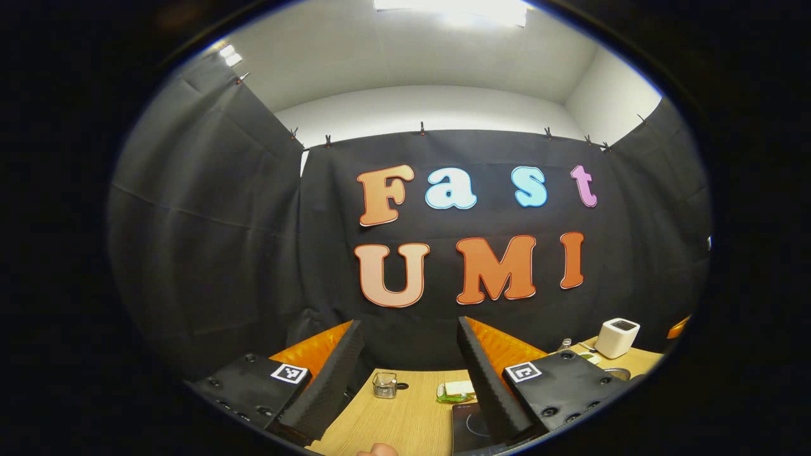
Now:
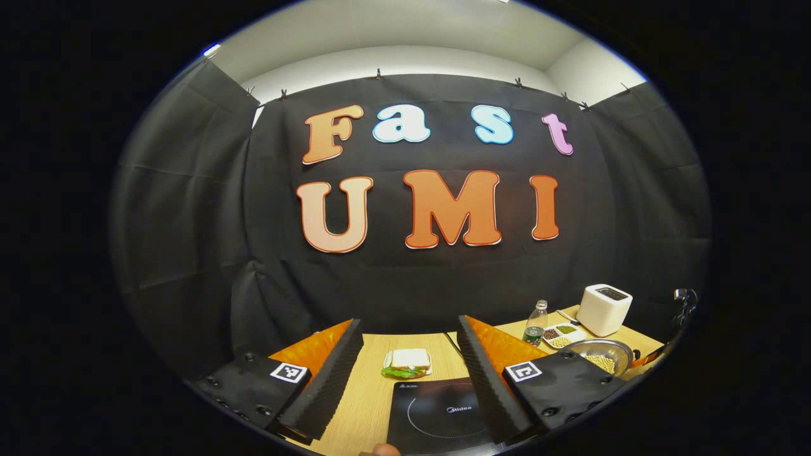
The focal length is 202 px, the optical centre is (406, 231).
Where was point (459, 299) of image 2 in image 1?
hidden
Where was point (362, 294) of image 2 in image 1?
[414, 342]
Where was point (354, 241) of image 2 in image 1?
[411, 298]
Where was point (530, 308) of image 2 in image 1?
[557, 345]
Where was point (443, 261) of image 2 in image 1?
[487, 313]
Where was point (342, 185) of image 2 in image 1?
[401, 249]
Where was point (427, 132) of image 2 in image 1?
[474, 198]
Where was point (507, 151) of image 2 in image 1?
[542, 212]
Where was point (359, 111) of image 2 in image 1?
[410, 172]
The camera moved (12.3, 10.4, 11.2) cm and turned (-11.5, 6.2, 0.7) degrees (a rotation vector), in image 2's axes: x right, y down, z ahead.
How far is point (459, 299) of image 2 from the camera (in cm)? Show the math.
Match in image 1: hidden, so can't triangulate
Depth by eye ≈ 71.1 cm
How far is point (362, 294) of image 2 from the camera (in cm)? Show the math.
Match in image 1: (414, 342)
Lens distortion: too large to triangulate
Depth by eye ≈ 72.0 cm
